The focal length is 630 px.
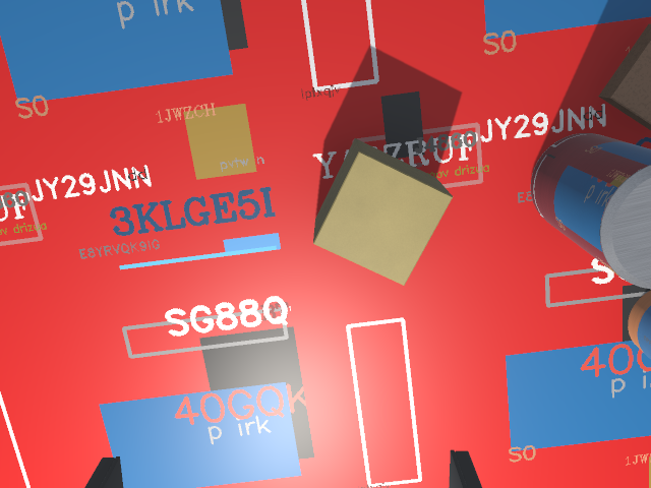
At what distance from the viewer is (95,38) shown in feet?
1.308

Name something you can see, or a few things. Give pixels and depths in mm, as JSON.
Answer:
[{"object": "cube", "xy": [380, 212], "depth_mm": 367}, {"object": "can", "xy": [635, 208], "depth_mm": 303}]

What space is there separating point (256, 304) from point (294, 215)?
71 millimetres

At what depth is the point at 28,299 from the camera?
449 millimetres

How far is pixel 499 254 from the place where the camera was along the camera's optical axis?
43.7cm

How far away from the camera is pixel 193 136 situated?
0.416m

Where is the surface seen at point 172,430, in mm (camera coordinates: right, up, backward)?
(-116, -141, -479)

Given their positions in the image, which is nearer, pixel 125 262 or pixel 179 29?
pixel 179 29

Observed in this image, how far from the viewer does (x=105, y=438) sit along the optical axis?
48.1 cm

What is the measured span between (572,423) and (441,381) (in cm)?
10.6

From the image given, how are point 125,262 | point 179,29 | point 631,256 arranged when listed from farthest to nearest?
point 125,262
point 179,29
point 631,256

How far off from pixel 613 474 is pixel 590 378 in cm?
8.7

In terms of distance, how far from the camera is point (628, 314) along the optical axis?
1.474ft

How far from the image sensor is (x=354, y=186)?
1.189 ft

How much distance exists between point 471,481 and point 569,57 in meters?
0.340

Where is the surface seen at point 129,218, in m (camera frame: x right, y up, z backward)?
(-0.134, 0.018, -0.432)

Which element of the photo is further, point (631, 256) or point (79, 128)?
point (79, 128)

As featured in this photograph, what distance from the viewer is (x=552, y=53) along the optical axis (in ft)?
1.309
